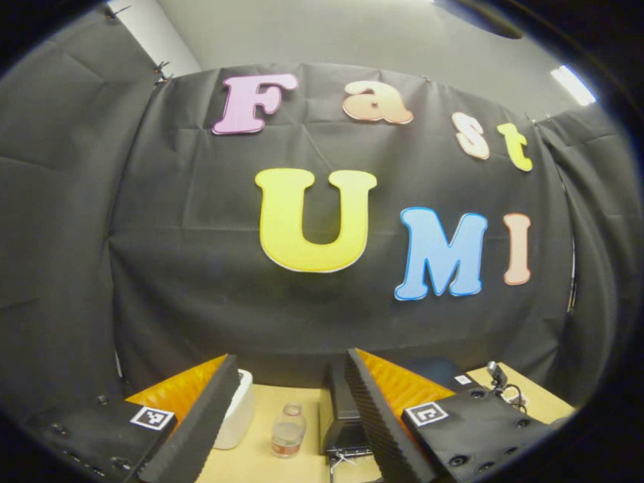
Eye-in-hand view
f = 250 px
Measure how far point 441,351 and point 241,154 are from each other. In m, please. Leave out the unit.

0.997

I want to know how far point 178,366 is from the camera. In m, please. Leave out the unit.

0.608

In this picture, how far from the camera is point 219,181 in m? Leave out the unit.

0.664

Say how far point 363,201 is from point 253,117. In m, please. Leave out the unit.

0.489

What is the distance between the camera and point 253,117 in m? Leave out the unit.

0.696

What's the camera depth reading for point 363,201 in m? Leave out the unit.

0.685

Guess how far point 241,154 is from the lens. In m, please. Leave out the unit.

0.676

